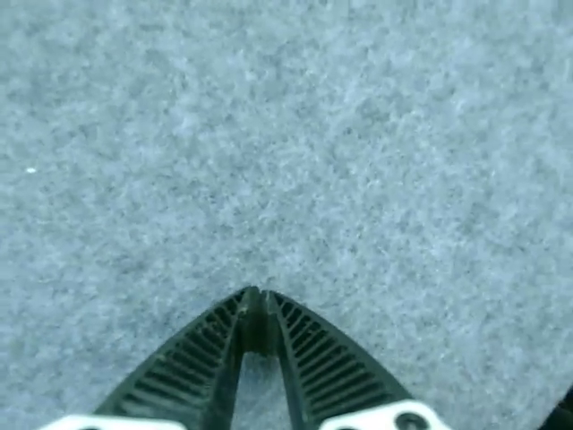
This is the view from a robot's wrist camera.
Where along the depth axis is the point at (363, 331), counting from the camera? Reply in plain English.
Maybe 0.148 metres.
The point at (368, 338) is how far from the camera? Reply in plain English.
Its depth is about 0.148 metres.
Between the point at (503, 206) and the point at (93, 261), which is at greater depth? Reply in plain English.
The more distant is the point at (503, 206).
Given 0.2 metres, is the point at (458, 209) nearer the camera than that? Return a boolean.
True
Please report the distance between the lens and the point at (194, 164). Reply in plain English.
About 0.136 metres.
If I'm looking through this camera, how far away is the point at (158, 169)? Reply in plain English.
0.134 metres, roughly.
